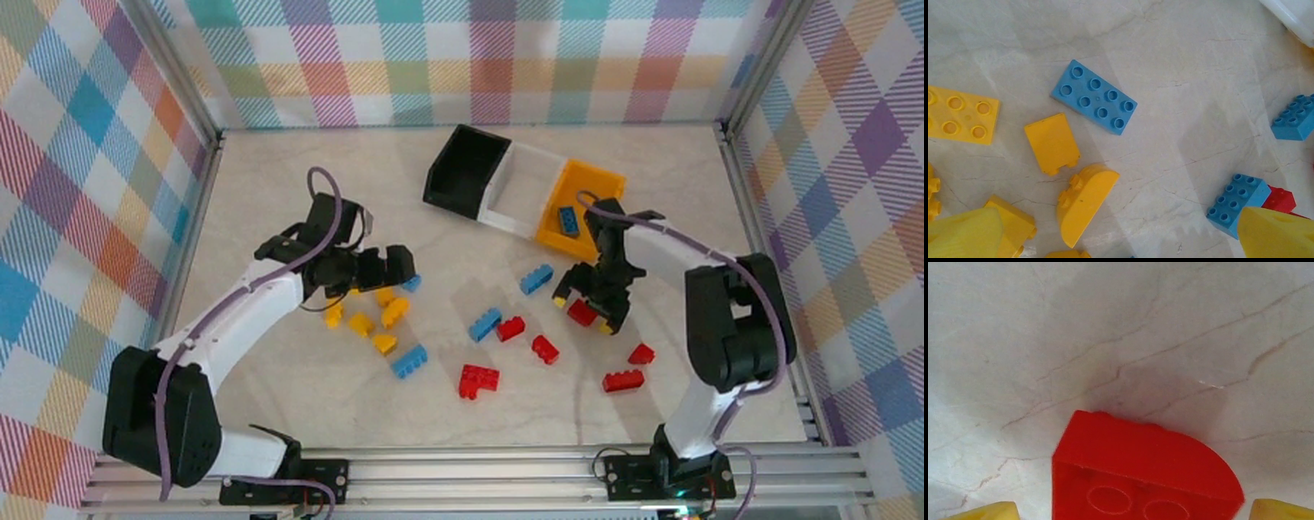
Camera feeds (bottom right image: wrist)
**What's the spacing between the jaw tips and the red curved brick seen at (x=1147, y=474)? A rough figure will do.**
roughly 0.03 metres

